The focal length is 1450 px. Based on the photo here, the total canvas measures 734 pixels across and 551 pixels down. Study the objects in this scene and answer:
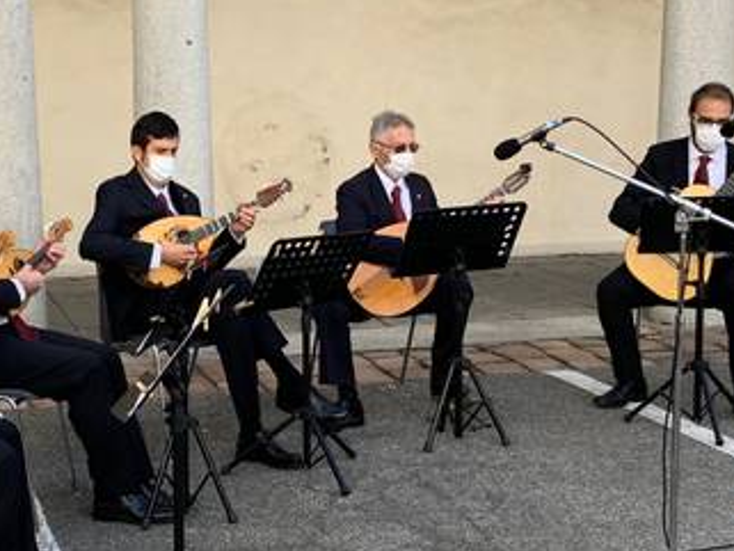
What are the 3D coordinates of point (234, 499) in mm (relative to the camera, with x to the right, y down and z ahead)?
(-542, 917, 5891)

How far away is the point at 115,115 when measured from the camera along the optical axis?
10890 millimetres

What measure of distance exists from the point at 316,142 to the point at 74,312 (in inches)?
110

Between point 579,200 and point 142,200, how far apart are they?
6.45 metres

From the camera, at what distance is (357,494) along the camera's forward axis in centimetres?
595

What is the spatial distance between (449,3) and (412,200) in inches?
193

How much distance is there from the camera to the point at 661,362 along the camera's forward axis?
8359 millimetres

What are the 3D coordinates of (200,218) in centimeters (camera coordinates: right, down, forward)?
(-76, -26, 655)

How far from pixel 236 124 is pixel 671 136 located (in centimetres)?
369

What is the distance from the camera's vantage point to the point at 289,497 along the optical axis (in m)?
5.92

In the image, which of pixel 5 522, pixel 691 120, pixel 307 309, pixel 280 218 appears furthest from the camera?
pixel 280 218

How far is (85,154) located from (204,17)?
3.05 metres

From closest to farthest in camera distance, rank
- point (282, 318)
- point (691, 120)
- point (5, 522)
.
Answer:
point (5, 522), point (691, 120), point (282, 318)

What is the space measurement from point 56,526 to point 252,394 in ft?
3.91

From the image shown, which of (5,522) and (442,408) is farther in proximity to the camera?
(442,408)

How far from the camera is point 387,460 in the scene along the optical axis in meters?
6.44

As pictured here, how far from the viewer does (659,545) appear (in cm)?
536

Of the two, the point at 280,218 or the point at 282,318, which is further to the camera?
the point at 280,218

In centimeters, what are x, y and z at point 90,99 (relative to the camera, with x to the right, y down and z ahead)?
(-207, -132, 1083)

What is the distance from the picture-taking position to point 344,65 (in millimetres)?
11517

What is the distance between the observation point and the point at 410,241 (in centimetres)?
634

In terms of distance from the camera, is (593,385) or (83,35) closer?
(593,385)

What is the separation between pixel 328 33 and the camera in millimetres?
11456
